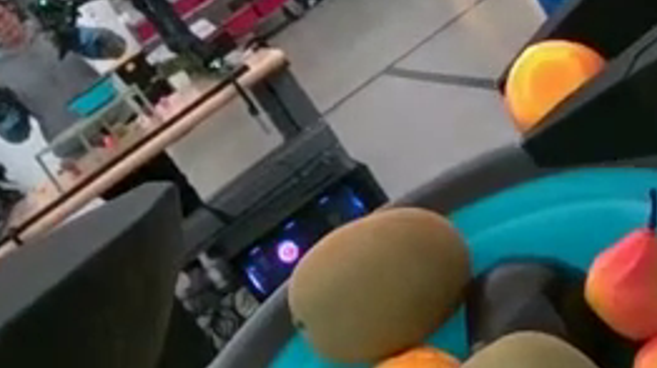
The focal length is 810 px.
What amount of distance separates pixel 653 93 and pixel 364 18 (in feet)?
17.104

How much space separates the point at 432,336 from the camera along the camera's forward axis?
307mm

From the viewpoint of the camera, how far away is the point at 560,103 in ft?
0.712

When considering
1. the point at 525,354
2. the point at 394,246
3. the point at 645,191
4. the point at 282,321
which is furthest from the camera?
the point at 282,321

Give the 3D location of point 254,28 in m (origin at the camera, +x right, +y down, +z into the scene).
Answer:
(-0.470, -1.005, 5.195)

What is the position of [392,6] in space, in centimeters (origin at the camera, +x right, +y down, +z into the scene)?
(42.6, -117.4, 525.1)

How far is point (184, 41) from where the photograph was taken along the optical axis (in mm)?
3023

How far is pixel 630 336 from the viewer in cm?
26.7

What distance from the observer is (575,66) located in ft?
0.721

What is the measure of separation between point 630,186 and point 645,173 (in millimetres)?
10

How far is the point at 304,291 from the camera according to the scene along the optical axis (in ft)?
1.009

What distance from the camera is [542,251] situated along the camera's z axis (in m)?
0.317

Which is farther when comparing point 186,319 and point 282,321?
point 186,319

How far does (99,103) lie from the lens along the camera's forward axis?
2.862 m

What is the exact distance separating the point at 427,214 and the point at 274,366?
0.084 meters
